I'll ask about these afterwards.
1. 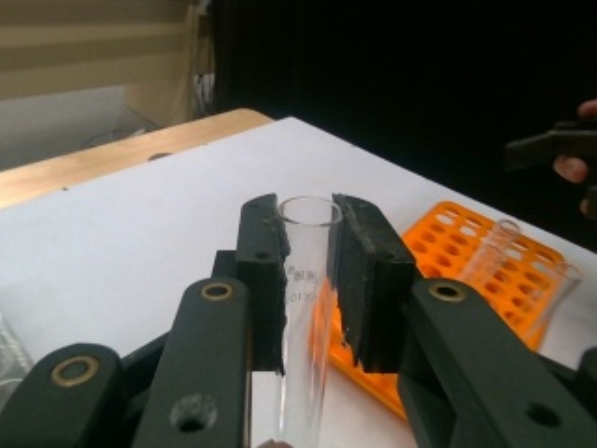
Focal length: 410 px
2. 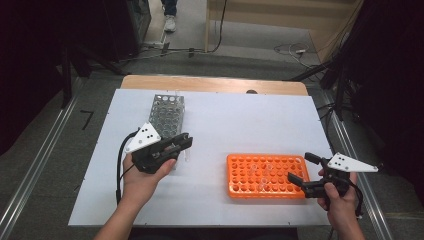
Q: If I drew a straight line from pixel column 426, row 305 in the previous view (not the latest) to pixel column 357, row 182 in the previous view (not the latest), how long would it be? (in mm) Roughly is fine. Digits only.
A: 481
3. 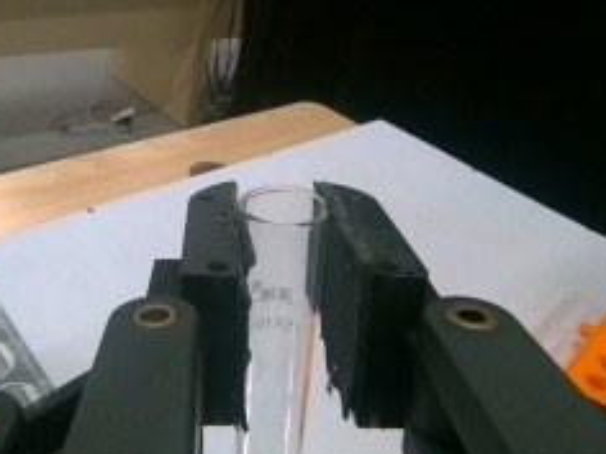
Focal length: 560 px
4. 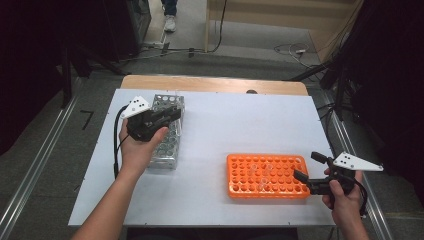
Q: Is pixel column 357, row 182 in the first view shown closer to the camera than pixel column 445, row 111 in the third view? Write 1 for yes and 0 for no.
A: 1
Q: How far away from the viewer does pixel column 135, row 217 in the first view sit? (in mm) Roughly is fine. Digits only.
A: 394
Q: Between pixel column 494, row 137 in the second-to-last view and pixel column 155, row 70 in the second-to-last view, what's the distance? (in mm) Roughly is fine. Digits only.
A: 1298
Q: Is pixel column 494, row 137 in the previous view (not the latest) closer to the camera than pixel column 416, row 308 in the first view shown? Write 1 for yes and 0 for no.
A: 0
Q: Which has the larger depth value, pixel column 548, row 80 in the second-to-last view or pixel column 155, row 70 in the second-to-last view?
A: pixel column 155, row 70 in the second-to-last view
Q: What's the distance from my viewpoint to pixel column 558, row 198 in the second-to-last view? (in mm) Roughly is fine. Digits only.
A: 1195
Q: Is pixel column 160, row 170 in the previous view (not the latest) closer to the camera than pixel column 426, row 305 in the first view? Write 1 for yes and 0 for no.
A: 0
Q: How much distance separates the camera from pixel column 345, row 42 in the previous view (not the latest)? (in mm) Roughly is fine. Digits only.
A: 1476
